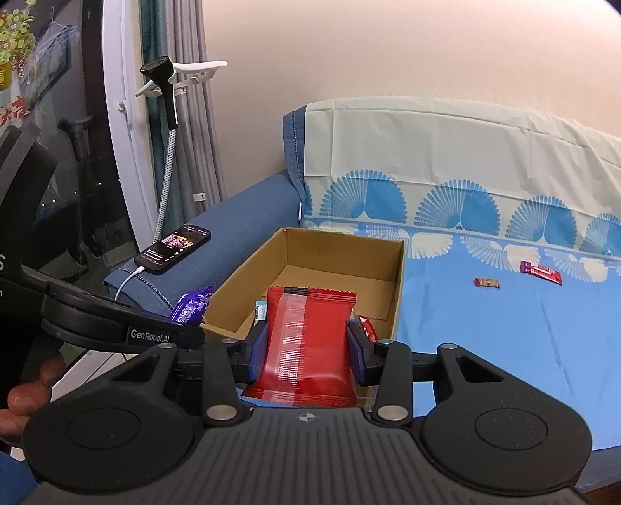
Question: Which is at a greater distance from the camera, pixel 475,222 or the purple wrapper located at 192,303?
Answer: Probably pixel 475,222.

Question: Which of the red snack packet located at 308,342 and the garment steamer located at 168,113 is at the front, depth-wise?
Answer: The red snack packet.

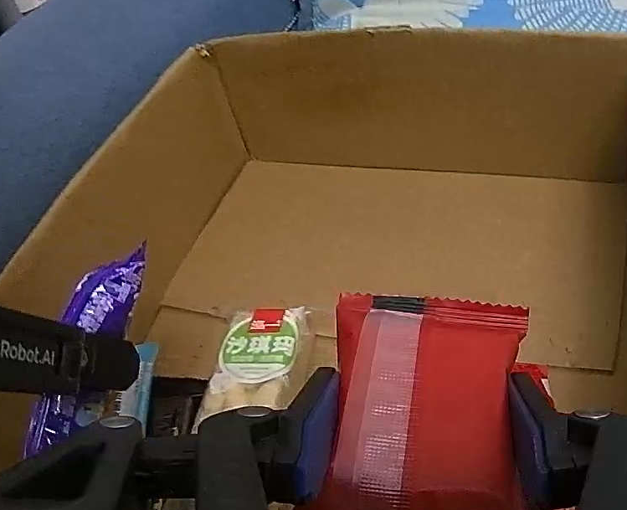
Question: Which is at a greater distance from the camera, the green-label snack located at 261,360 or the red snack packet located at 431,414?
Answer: Probably the green-label snack.

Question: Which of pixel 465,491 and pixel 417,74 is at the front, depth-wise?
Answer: Pixel 465,491.

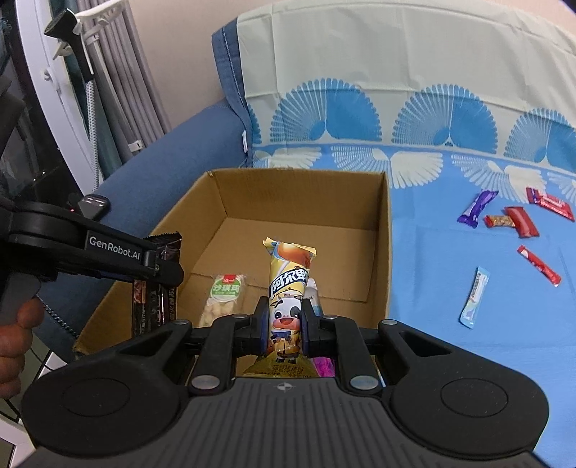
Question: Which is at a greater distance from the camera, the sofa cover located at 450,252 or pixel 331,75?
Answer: Probably pixel 331,75.

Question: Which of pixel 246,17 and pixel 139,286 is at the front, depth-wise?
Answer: Pixel 139,286.

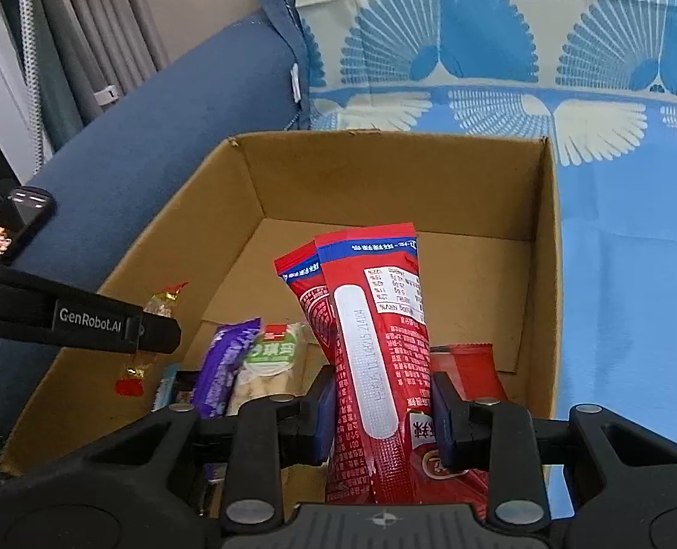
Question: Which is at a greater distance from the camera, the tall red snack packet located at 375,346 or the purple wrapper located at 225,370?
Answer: Probably the purple wrapper.

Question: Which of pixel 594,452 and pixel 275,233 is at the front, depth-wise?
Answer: Pixel 594,452.

